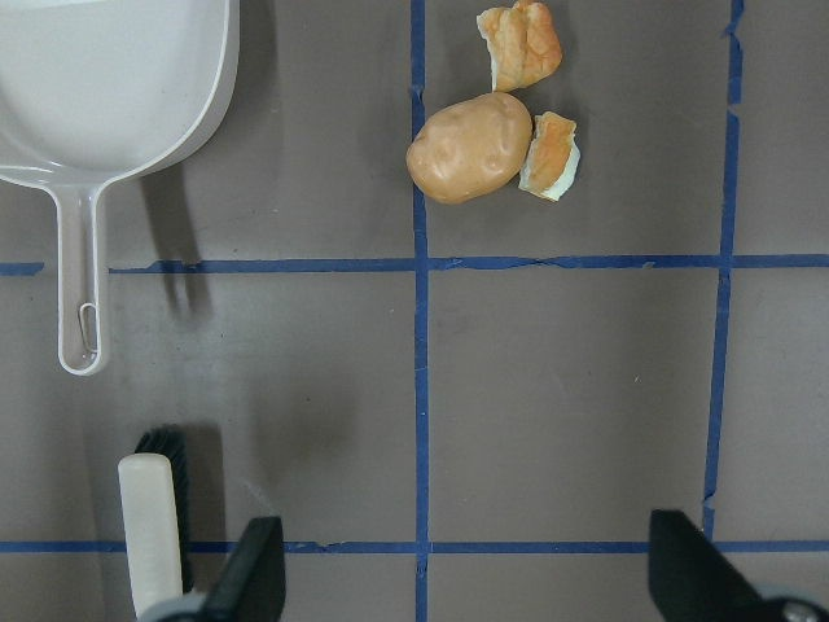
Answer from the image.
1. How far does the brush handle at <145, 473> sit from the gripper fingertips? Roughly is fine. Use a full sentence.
The separation between the fingertips and the brush handle at <145, 473> measures 36 cm.
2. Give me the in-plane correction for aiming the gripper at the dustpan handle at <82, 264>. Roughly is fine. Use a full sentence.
Aiming the tool tip at the dustpan handle at <82, 264> without moving forward requires 24 cm left and 6 cm up.
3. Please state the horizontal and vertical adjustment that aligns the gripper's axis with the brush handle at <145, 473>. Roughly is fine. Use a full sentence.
The in-plane displacement from the gripper axis to the brush handle at <145, 473> amounts to 21 cm left and 9 cm down.
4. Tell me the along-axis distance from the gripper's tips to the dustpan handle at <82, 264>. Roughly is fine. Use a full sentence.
Depth-wise, along the approach, the dustpan handle at <82, 264> lies in front of the fingers by 25 cm.
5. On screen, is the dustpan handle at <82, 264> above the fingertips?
Yes.
